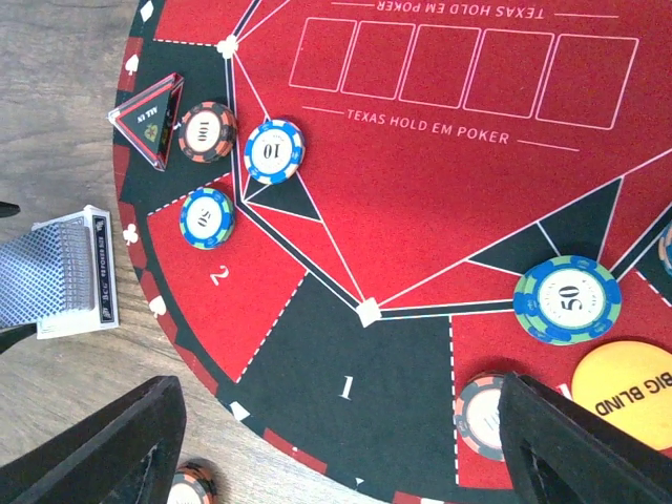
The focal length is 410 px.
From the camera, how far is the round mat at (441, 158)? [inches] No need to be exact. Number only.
9
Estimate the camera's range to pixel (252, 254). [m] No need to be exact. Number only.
0.27
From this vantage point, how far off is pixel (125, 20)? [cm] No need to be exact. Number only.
33
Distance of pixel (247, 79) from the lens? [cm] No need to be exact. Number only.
28
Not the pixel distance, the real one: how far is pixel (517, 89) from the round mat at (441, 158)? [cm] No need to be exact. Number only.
5
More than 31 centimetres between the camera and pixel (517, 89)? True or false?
False
